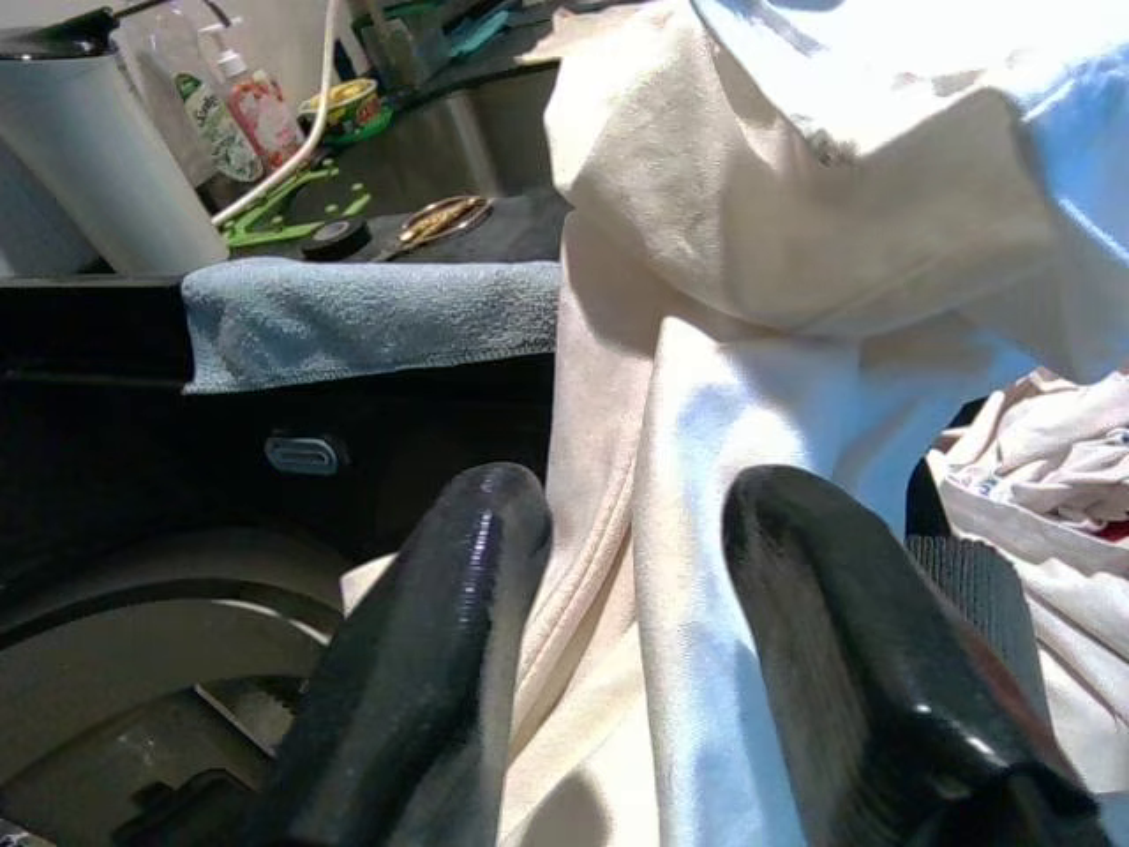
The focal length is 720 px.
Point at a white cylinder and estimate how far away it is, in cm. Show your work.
Location: (48, 110)
Edges: (55, 195), (156, 133)
Span in the image = √((156 − 55)² + (195 − 133)²) = 119 px
Physical span ≈ 10.1 cm
Distance = focal length × physical span / span in the image = 720 × 10.1 / 119 = 61.1 cm
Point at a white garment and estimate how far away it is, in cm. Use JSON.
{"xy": [773, 300], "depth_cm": 14.8}
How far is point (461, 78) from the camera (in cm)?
104.2
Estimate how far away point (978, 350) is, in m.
0.15
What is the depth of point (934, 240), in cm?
11.7
